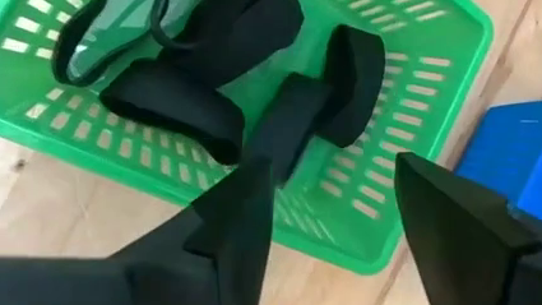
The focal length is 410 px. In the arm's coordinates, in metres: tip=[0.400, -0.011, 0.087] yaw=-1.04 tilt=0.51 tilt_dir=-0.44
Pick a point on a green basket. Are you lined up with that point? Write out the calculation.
Green basket: pixel (421, 26)
Where the gripper would land: (257, 144)
Gap right in the picture: about 0.072 m
Gap up in the picture: about 0.048 m
Picture right, in the arm's axes = (cos(yaw), sin(yaw)) = (cos(-1.04), sin(-1.04)) = (0.506, -0.862)
Picture up, in the arm's axes = (-sin(yaw), cos(yaw)) = (0.862, 0.506)
Move = gap right * picture right + gap up * picture up = 0.072 * (0.506, -0.862) + 0.048 * (0.862, 0.506) = (0.078, -0.038) m
New position = tip + move = (0.400, -0.011) + (0.078, -0.038) = (0.478, -0.049) m
Distance to move = sqrt(0.078^2 + (-0.038)^2) = 0.087 m
Lined up (within 0.02 m)? 0.087 >= 0.02, so no
